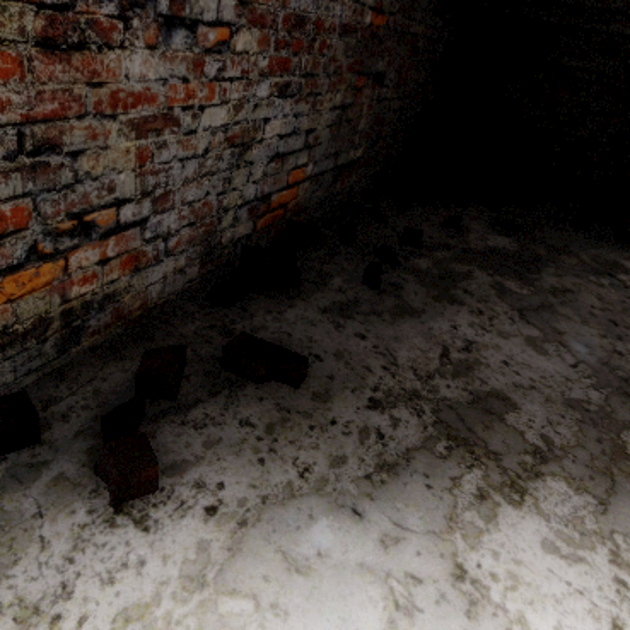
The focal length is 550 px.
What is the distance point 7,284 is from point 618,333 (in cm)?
263

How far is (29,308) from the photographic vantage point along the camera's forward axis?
163 cm

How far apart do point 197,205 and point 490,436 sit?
139cm

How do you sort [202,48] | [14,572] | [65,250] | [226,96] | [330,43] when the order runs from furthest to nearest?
1. [330,43]
2. [226,96]
3. [202,48]
4. [65,250]
5. [14,572]

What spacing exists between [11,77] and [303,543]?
4.34ft

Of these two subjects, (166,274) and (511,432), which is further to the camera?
(166,274)

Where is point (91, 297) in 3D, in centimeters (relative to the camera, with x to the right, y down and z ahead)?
(-73, -7, 185)

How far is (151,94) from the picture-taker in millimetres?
1720

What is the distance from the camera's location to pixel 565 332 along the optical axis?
2611 mm

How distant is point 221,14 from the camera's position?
187 centimetres

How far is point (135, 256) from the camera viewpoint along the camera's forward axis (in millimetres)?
1967

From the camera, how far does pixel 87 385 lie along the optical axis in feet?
5.85

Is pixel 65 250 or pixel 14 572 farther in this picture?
pixel 65 250

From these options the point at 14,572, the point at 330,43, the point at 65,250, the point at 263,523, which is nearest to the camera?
the point at 14,572

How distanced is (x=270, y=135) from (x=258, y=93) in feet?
0.84

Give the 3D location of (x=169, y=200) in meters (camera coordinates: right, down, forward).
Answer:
(-0.53, -0.43, 2.01)

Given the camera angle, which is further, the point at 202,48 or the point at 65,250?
the point at 202,48

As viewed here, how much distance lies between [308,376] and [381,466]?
46 centimetres

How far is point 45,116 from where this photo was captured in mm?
1419

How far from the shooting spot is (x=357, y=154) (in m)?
3.68

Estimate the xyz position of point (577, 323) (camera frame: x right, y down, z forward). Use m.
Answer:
(1.34, 0.03, 2.72)

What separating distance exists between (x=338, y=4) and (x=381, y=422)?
6.88 feet

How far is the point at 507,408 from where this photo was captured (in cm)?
200
